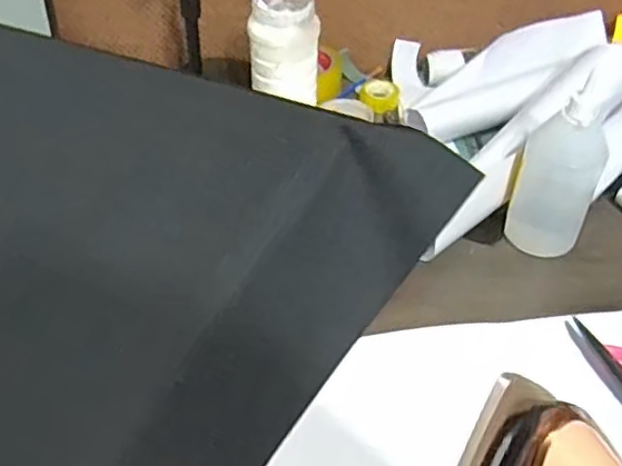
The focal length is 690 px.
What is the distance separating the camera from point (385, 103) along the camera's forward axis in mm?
904

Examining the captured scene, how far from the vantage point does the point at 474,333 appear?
0.628 m

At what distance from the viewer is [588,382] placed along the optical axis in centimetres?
58.6

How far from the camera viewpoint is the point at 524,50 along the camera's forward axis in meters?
0.843

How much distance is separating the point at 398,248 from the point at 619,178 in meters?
0.636

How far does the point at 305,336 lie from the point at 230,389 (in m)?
0.030

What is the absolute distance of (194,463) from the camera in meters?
0.216

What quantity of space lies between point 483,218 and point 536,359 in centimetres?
17.8

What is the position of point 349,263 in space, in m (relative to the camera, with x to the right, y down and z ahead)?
(0.013, 0.010, 0.229)

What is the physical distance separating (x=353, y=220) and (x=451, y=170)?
3.7cm

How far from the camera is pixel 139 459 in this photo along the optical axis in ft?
0.691

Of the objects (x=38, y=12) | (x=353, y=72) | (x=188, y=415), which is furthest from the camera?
(x=353, y=72)

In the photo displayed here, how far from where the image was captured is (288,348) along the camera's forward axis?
0.747 feet

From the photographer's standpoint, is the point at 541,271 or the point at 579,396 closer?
the point at 579,396

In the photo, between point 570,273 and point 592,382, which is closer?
point 592,382

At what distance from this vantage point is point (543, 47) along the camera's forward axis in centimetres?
84.3

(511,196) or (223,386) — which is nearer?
(223,386)

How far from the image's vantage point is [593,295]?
2.269 ft

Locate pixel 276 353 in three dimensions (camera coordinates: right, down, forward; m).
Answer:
(-0.011, 0.039, 0.227)

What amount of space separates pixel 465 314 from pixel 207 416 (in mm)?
507

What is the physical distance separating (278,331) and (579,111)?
490 mm

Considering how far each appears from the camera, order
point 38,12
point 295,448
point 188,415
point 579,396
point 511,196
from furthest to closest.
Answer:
point 38,12
point 511,196
point 579,396
point 295,448
point 188,415

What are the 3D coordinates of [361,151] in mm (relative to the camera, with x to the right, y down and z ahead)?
(17, -28, 235)
